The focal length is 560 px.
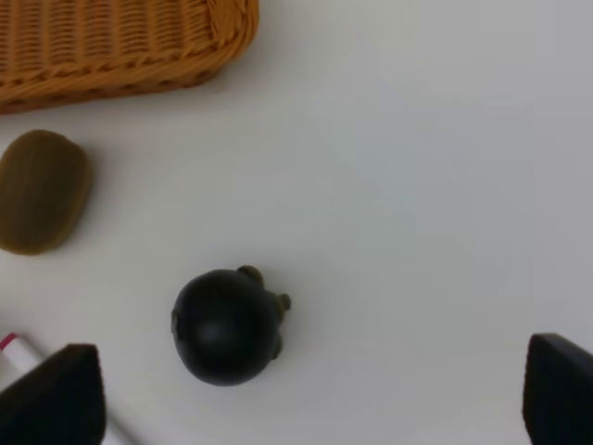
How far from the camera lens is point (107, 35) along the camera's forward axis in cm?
40.1

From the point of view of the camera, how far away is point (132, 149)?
38.9cm

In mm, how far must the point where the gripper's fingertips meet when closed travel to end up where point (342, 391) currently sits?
225

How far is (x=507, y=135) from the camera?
38.2 cm

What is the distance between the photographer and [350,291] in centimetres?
35.1

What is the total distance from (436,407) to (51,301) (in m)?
0.25

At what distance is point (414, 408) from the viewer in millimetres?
328

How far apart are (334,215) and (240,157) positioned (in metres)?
0.08

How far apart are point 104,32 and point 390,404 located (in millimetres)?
318

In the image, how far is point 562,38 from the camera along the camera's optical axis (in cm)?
40.6

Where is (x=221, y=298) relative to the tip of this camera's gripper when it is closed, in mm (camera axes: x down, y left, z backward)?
(8, 44, -178)

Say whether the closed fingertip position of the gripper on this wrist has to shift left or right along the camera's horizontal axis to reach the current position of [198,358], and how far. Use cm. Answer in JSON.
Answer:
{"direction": "left", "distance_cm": 5.6}

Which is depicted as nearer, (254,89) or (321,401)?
(321,401)

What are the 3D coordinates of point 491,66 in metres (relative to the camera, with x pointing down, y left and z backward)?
(-0.114, -0.139, -0.400)

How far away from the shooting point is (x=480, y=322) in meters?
0.34

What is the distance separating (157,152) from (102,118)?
49mm

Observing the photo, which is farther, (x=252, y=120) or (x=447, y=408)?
(x=252, y=120)

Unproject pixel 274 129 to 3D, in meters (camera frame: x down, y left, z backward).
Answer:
(-0.068, 0.015, -0.390)

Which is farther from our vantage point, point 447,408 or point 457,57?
point 457,57

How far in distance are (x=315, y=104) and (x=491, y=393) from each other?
0.22m

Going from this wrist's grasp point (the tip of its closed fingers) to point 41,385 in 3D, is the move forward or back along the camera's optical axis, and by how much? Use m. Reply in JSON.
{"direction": "back", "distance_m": 0.022}

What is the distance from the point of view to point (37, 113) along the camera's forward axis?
39.9 centimetres

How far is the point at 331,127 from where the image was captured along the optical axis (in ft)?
1.27

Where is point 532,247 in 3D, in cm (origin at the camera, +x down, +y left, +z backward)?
(1.3, -14.9, -35.6)

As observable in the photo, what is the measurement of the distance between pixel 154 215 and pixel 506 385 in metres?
0.24
